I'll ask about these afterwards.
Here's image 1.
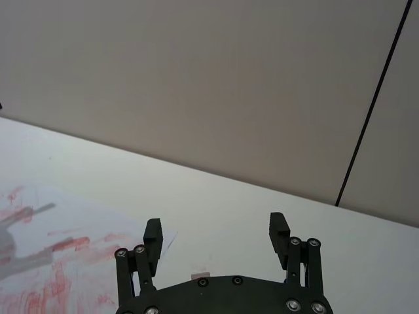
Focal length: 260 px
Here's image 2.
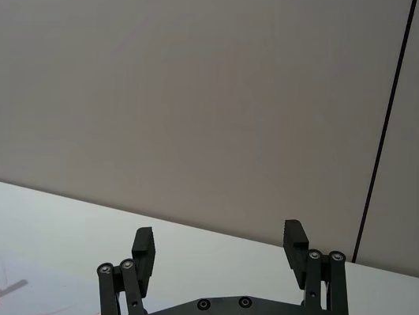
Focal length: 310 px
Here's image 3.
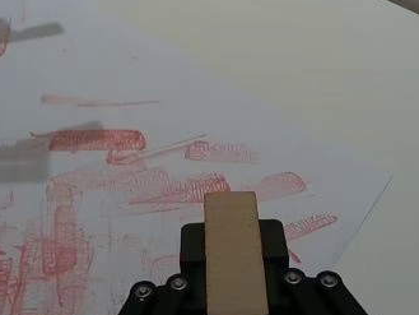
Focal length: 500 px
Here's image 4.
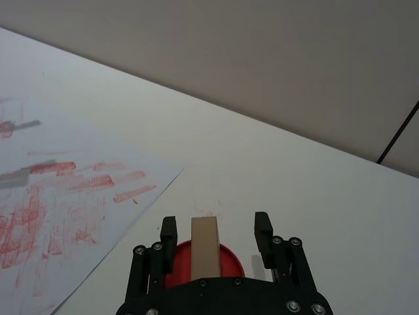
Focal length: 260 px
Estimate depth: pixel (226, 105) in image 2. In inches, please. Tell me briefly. 15.9 inches or so.
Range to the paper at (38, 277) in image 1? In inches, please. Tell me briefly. Depth: 11.1 inches.
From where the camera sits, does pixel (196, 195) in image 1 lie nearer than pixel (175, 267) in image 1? no
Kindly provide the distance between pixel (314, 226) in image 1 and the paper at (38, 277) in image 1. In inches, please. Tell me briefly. roughly 13.7 inches
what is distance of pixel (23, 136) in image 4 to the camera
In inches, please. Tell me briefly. Pixel (23, 136) in image 4 sits about 12.0 inches away.
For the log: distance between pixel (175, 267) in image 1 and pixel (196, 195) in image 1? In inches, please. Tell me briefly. Just about 5.2 inches.
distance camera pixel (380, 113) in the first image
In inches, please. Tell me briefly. That's 12.2 inches.
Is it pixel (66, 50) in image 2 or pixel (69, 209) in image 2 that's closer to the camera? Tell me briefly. Pretty sure it's pixel (66, 50) in image 2.
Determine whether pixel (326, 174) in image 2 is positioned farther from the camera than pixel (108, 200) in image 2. no
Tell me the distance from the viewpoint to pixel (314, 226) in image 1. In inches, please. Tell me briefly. 14.1 inches, roughly.
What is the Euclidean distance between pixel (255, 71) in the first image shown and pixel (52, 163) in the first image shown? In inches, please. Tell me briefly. About 15.8 inches apart.
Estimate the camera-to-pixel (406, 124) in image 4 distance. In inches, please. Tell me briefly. That's 11.1 inches.
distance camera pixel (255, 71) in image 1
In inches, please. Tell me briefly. Close to 13.9 inches.
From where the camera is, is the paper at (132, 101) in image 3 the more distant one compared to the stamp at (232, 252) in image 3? yes
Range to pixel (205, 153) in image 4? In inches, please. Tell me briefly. The camera is 12.4 inches from pixel (205, 153) in image 4.
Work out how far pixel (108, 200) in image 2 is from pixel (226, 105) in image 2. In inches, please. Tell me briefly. The distance is about 11.5 inches.
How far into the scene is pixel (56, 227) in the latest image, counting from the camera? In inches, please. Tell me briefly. 8.6 inches.
